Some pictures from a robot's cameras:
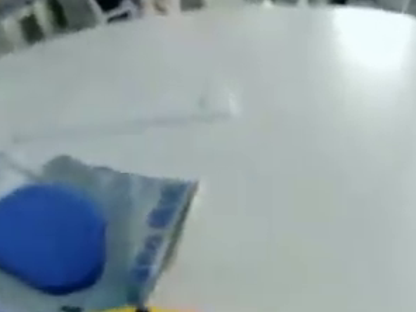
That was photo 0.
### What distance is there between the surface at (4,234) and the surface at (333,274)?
~8.9 inches

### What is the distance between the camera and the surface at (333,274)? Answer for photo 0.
~7.3 inches

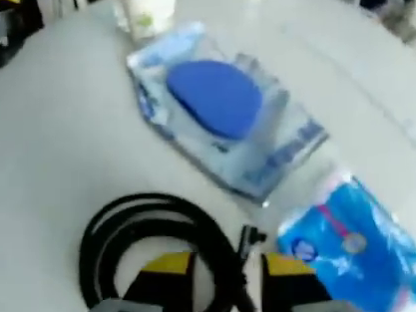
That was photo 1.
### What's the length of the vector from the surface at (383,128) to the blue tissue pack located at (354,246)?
~7.0 inches

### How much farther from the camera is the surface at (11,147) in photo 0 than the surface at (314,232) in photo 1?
8.6 inches

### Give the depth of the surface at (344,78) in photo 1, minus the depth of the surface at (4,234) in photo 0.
3.3 inches

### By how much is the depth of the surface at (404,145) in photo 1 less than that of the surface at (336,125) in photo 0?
5.2 inches

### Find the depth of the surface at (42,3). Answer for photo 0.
~116.3 inches

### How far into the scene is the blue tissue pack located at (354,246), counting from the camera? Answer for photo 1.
~4.4 inches

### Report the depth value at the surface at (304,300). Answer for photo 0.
~6.8 inches

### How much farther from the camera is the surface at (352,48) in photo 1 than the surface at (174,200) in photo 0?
5.8 inches

